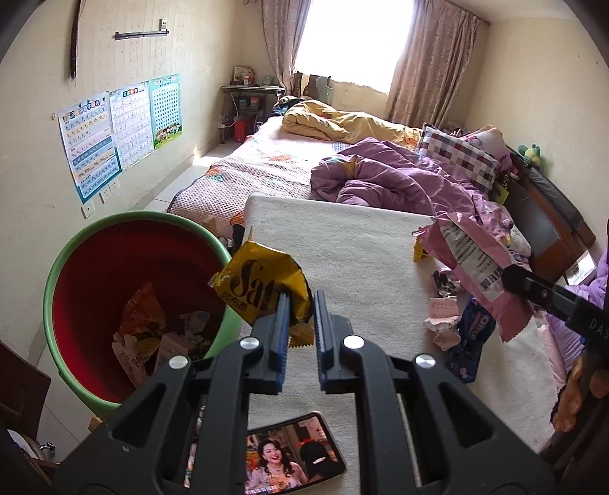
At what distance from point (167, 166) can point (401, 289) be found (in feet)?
6.76

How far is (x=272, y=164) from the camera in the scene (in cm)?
123.1

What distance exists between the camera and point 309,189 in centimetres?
109.4

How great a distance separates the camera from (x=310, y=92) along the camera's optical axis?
7.804ft

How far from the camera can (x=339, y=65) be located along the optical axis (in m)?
2.16

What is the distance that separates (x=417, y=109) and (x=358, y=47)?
1024 millimetres

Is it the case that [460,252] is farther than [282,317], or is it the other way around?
[460,252]

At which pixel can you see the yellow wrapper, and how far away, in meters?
(262, 289), 0.116 meters

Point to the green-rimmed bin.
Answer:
(69,251)

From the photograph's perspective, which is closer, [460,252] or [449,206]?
[460,252]

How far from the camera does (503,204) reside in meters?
1.30

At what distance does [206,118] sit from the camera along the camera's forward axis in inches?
82.95

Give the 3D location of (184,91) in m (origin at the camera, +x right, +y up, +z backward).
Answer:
(-1.045, 1.295, -1.575)

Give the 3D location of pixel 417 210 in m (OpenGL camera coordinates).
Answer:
(0.432, 0.106, -0.808)

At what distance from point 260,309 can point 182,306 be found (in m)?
0.30

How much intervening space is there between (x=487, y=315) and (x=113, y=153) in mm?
1799

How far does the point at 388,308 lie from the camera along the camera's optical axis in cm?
27.1

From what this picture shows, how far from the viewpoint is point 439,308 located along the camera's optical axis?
25.7cm

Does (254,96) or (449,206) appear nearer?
(449,206)
